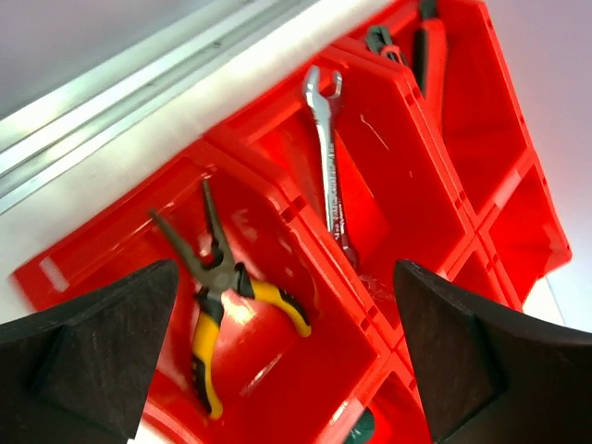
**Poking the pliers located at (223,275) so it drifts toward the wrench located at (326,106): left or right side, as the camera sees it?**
left

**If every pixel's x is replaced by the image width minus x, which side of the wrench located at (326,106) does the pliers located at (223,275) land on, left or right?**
right

